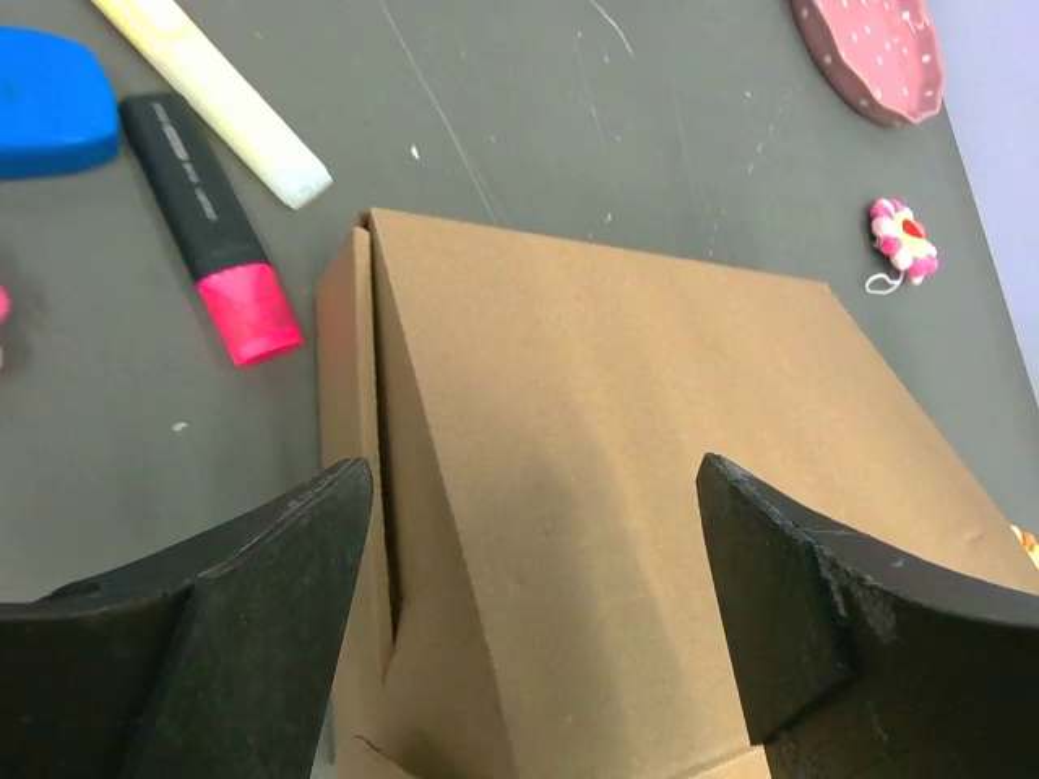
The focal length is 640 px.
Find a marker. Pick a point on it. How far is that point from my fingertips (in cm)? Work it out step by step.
Where the fingertips would meet: at (531, 472), depth ≈ 14.9 cm
Marker: at (224, 258), depth ≈ 22.5 cm
Forward = object depth − fingertip depth = 22.5 − 14.9 = 7.6 cm
Right of the fingertips ≈ -10.9 cm
Down from the fingertips ≈ -6.6 cm
Distance = √(forward² + right² + down²) = √(7.6² + (-10.9)² + (-6.6)²) = 14.8 cm
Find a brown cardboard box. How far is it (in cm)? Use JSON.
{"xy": [536, 388], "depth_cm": 19.8}
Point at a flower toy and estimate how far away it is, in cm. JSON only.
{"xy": [900, 236], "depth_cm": 47.8}
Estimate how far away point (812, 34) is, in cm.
49.4
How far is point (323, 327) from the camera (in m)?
0.239
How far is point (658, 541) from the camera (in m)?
0.185
